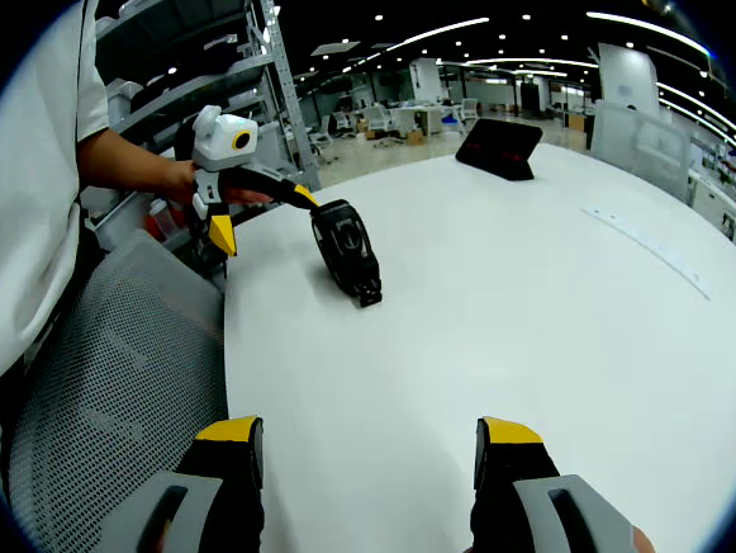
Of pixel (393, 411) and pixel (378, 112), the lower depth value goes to pixel (393, 411).
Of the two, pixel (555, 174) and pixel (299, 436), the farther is pixel (555, 174).
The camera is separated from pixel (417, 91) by 4851 mm.
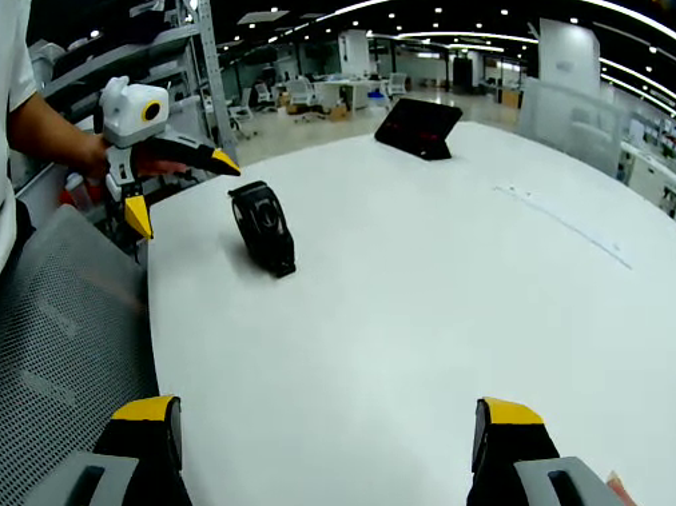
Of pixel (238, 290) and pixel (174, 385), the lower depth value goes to pixel (174, 385).
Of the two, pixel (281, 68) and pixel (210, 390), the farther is pixel (281, 68).
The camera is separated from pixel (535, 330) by 205 mm.
